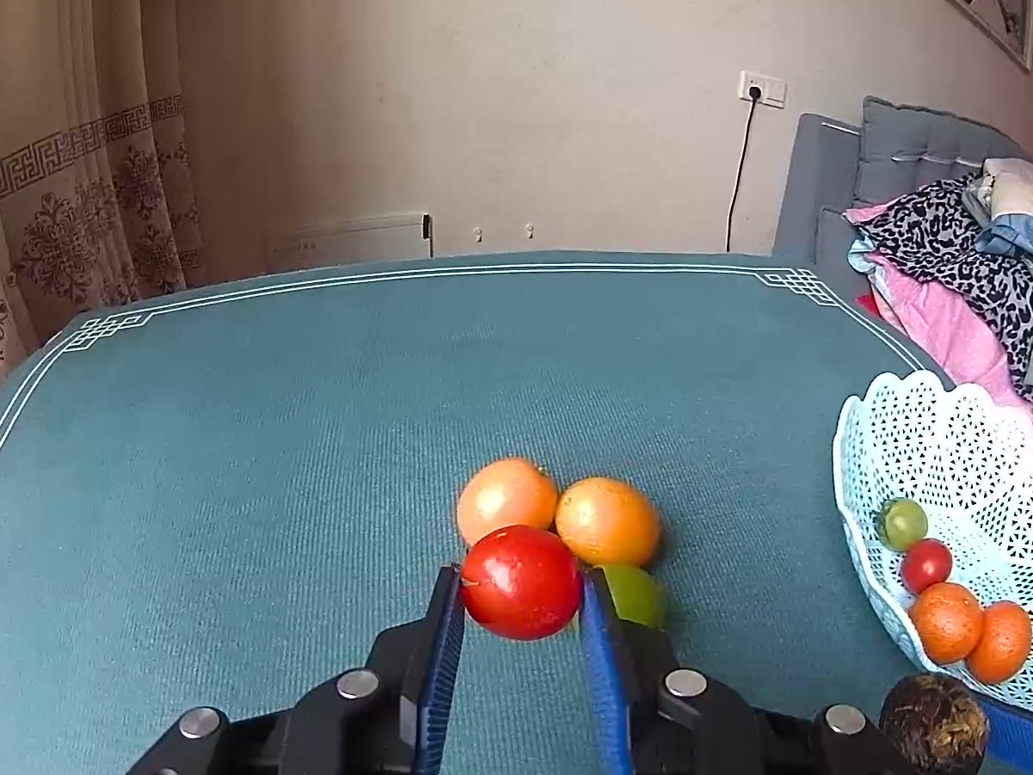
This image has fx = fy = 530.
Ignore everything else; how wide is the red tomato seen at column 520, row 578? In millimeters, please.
About 27 mm across.

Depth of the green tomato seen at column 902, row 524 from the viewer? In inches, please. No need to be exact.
The camera is 8 in from the green tomato seen at column 902, row 524.

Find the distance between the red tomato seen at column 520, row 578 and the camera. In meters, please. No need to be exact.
Roughly 0.11 m.

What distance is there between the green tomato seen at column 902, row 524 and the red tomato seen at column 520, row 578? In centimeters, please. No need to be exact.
The distance is about 21 cm.

